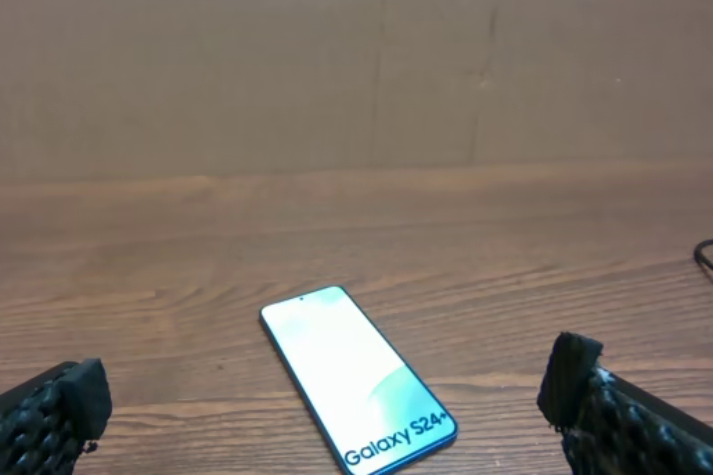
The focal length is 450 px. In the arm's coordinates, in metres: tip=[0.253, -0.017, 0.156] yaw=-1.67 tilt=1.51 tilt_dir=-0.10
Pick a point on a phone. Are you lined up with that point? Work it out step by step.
Phone: pixel (385, 424)
Spot straight below the gripper: below the image
Offset right in the image ≈ 0.049 m
Offset up in the image ≈ 0.108 m
Image right, in the arm's axes = (cos(yaw), sin(yaw)) = (cos(-1.67), sin(-1.67)) = (-0.099, -0.995)
Image up, in the arm's axes = (-sin(yaw), cos(yaw)) = (0.995, -0.099)
Move = offset right * image right + offset up * image up = 0.049 * (-0.099, -0.995) + 0.108 * (0.995, -0.099) = (0.103, -0.059) m
Target = tip + move = (0.253, -0.017) + (0.103, -0.059) = (0.356, -0.076) m
Distance to move = sqrt(0.103^2 + (-0.059)^2) = 0.119 m
Lined up (within 0.02 m)? 0.119 >= 0.02, so no
